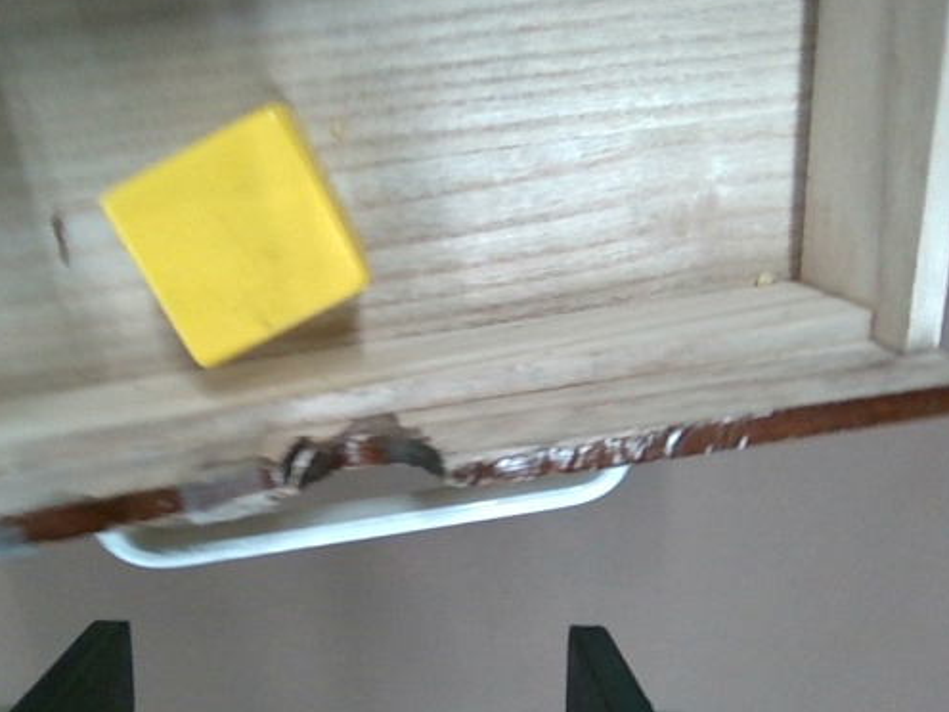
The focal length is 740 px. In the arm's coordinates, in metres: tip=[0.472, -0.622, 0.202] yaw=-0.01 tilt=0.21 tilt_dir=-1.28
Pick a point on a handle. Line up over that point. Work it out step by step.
Handle: pixel (353, 519)
Spot straight below the gripper: (348, 520)
Offset right in the picture ≈ 0.002 m
Offset up in the picture ≈ 0.001 m
Picture right, in the arm's axes = (cos(yaw), sin(yaw)) = (cos(-0.01), sin(-0.01)) = (1.000, -0.010)
Picture up, in the arm's axes = (-sin(yaw), cos(yaw)) = (0.010, 1.000)
Move = offset right · picture right + offset up · picture up = 0.002 · (1.000, -0.010) + 0.001 · (0.010, 1.000) = (0.002, 0.001) m
New position = tip + move = (0.472, -0.622) + (0.002, 0.001) = (0.474, -0.621) m
Length of the move = √(0.002² + 0.001²) = 0.002 m
Lined up before the move (within 0.02 m)? 0.002 < 0.02, so yes
